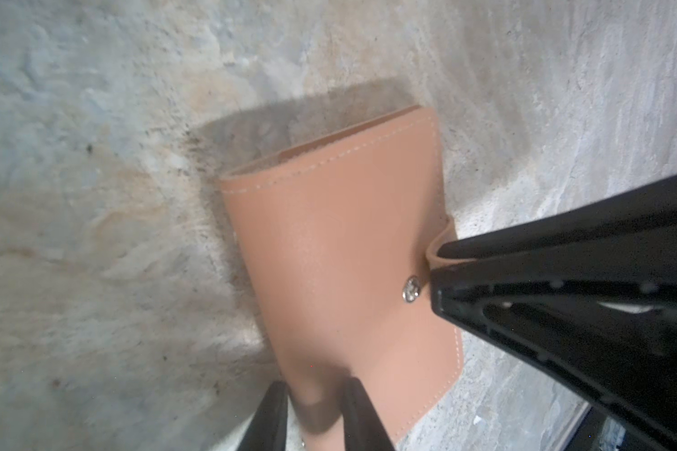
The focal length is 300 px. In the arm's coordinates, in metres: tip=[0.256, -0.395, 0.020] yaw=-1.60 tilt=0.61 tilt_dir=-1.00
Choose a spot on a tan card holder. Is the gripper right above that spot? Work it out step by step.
Tan card holder: pixel (336, 208)
Going straight down, the gripper lands at: (311, 394)
Offset right in the picture ≈ 0.005 m
Offset up in the picture ≈ 0.054 m
Picture right, in the arm's axes = (cos(yaw), sin(yaw)) = (cos(-1.60), sin(-1.60)) = (-0.029, -1.000)
Picture up, in the arm's axes = (-sin(yaw), cos(yaw)) = (1.000, -0.029)
Move = offset right · picture right + offset up · picture up = 0.005 · (-0.029, -1.000) + 0.054 · (1.000, -0.029) = (0.054, -0.007) m
New position = tip + move = (0.256, -0.395) + (0.054, -0.007) = (0.310, -0.402) m
Length of the move = √(0.054² + (-0.007)²) = 0.054 m
Lined up (within 0.02 m)? 0.054 ≥ 0.02, so no
